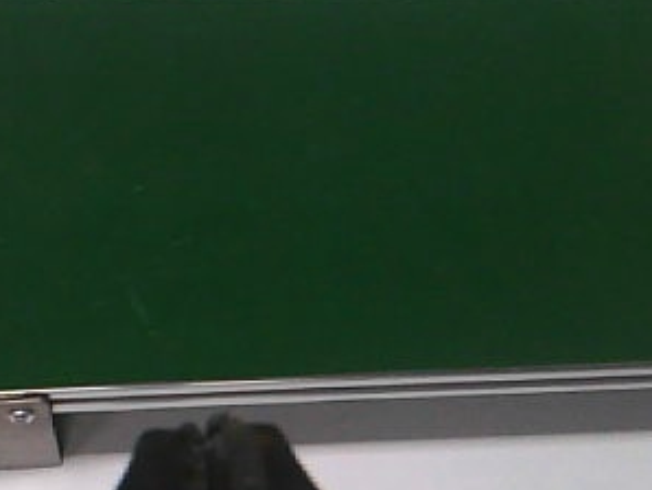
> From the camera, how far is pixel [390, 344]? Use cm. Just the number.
33
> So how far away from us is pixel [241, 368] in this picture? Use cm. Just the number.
32
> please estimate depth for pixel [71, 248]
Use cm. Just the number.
33
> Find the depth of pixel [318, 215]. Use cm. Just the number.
35
